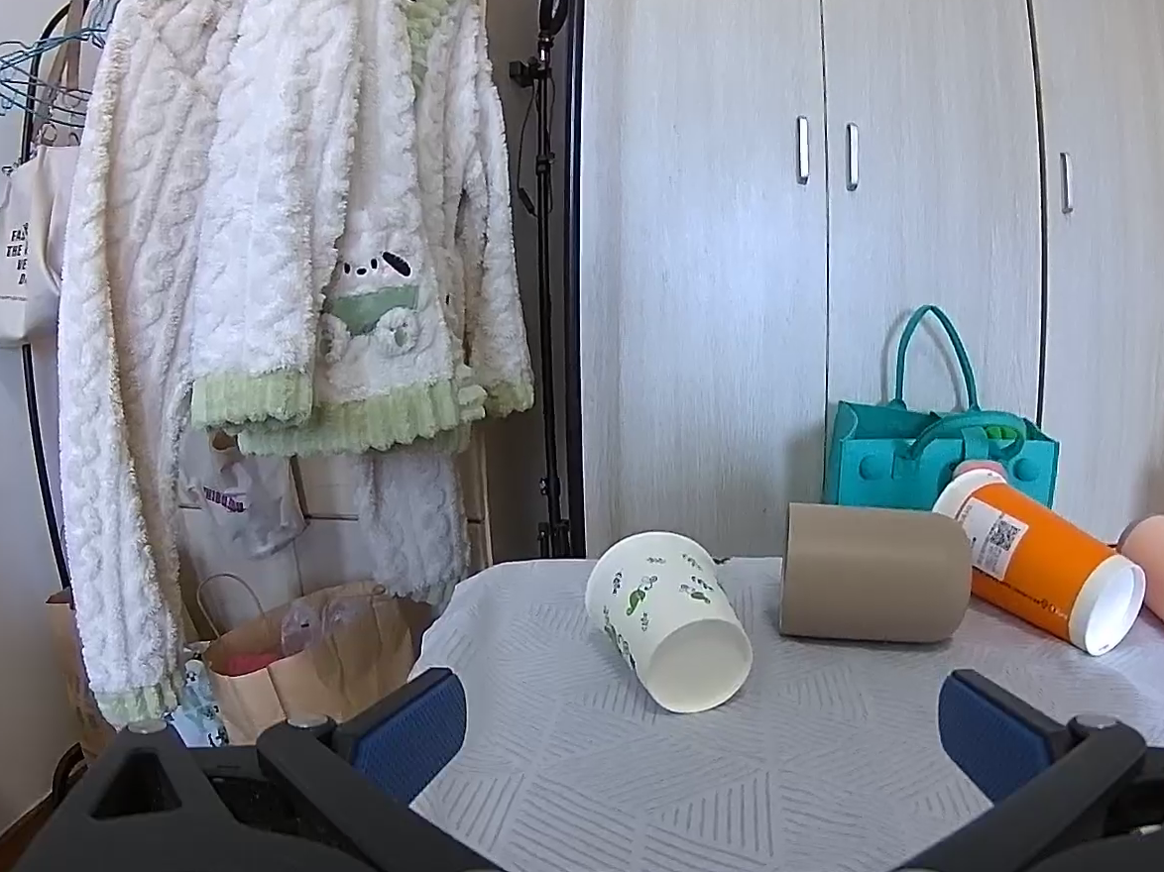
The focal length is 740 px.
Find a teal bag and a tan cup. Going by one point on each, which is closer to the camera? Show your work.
Teal bag: at (891, 457), depth ≈ 85.3 cm
Tan cup: at (864, 573), depth ≈ 38.4 cm
Comparison: 38.4 < 85.3
Closer to the camera: tan cup
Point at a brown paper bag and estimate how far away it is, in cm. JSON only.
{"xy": [363, 662], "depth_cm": 94.8}
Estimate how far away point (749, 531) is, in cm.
107.2
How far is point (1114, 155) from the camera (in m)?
0.963
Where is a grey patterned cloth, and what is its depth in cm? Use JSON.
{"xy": [825, 769], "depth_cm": 29.1}
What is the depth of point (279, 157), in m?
0.512
